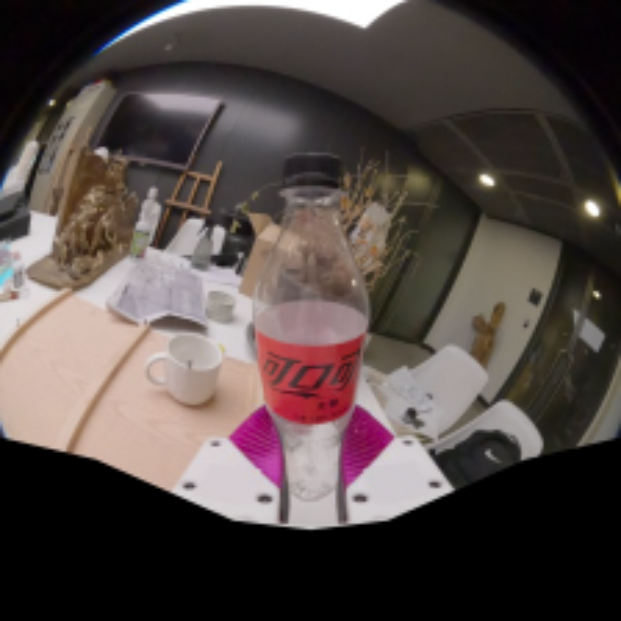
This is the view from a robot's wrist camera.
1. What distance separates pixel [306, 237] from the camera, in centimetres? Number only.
8.2
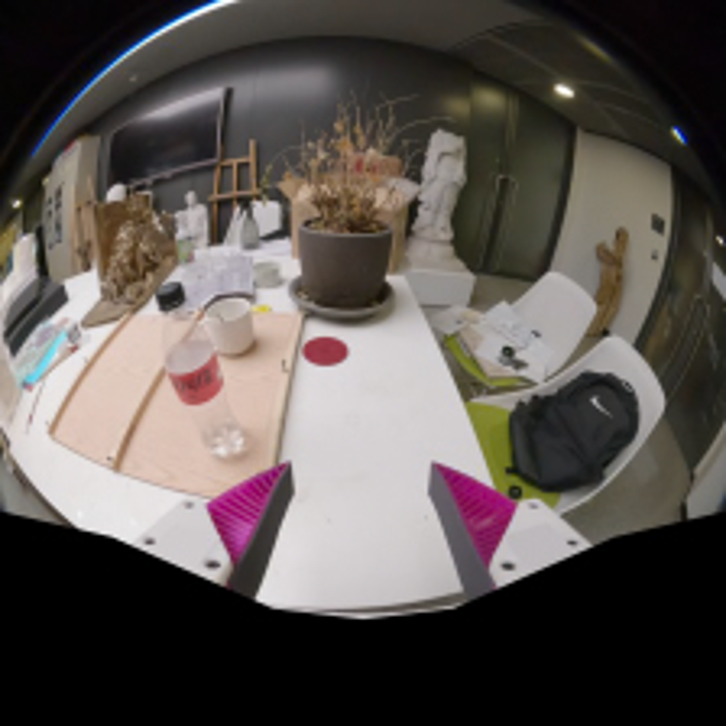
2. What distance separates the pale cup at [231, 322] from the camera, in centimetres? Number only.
46.1
